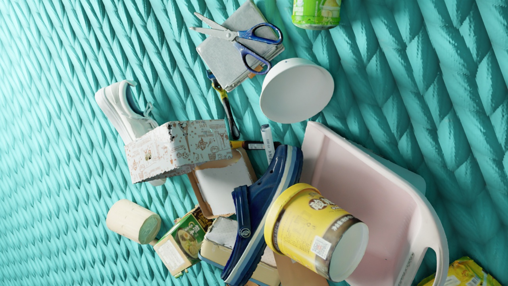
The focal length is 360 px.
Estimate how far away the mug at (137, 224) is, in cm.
90.8
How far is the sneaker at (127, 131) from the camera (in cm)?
79.0
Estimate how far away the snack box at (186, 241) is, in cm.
79.9
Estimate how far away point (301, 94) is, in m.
0.544
